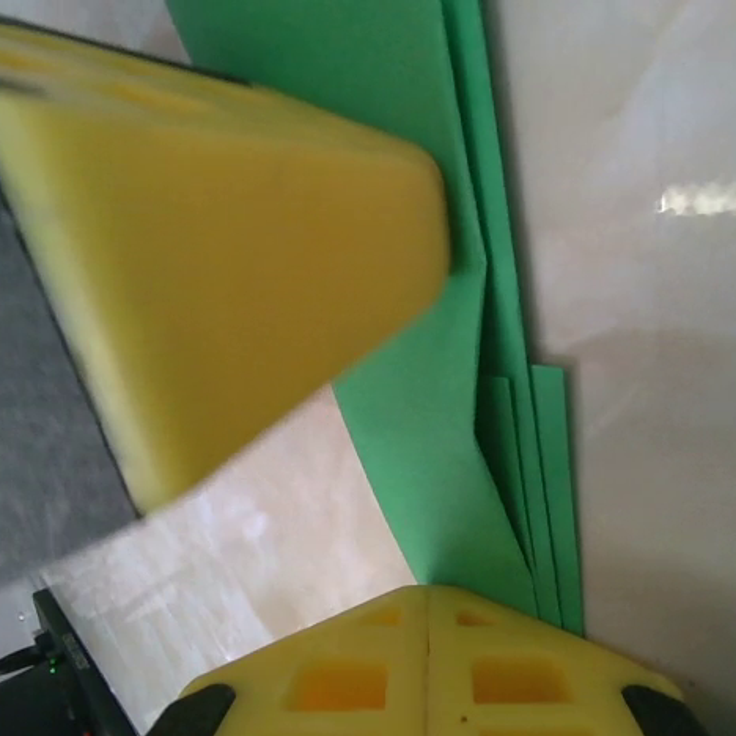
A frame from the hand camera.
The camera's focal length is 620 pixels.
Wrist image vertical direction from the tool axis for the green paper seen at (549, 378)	Up
